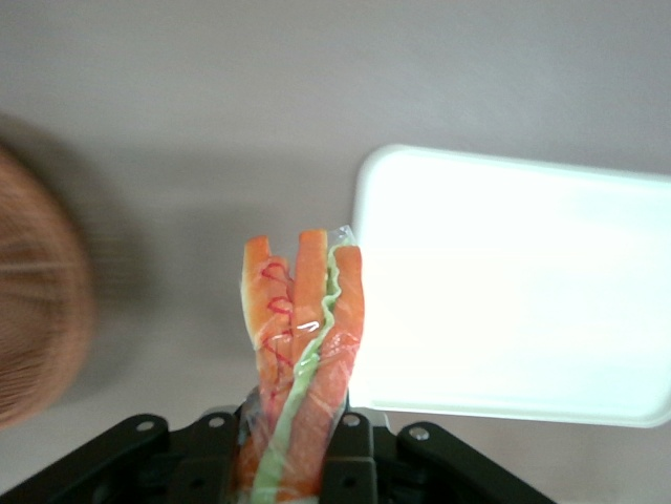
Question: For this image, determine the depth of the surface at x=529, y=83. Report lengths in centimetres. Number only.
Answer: 34.0

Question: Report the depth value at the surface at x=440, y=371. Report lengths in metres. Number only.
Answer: 0.418

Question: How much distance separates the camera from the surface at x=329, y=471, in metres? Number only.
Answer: 0.089

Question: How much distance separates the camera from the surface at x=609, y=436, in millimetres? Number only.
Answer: 458

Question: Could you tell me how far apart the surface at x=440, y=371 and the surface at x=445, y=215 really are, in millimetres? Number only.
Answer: 163

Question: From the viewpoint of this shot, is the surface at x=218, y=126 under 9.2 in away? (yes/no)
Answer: No.

